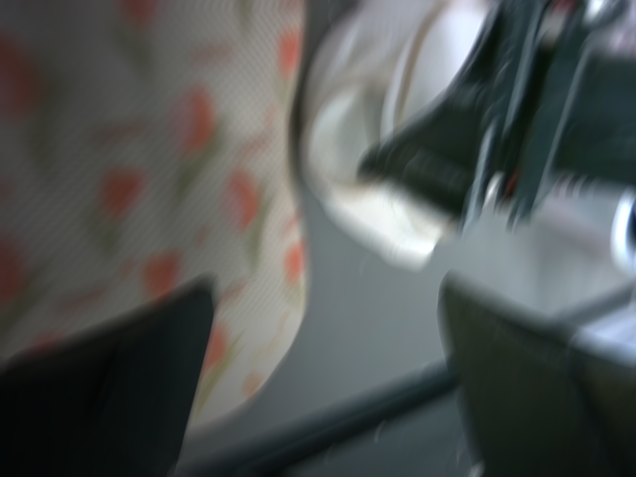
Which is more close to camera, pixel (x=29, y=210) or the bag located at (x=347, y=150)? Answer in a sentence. Pixel (x=29, y=210) is nearer the lens.
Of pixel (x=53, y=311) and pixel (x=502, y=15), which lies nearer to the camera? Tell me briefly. Should be pixel (x=502, y=15).
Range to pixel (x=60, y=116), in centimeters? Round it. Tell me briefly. Depth: 15 centimeters.
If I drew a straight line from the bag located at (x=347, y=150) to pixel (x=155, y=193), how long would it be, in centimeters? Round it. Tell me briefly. About 11 centimeters, straight-line.
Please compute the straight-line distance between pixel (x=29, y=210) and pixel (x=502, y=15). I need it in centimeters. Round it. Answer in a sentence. It comes to 20 centimeters.
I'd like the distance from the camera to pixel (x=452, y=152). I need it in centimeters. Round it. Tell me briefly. Maybe 19 centimeters.
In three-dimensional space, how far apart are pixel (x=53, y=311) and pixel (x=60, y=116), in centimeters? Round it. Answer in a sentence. It's about 9 centimeters.
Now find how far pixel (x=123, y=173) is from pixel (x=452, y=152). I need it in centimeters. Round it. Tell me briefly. Best guess: 15 centimeters.
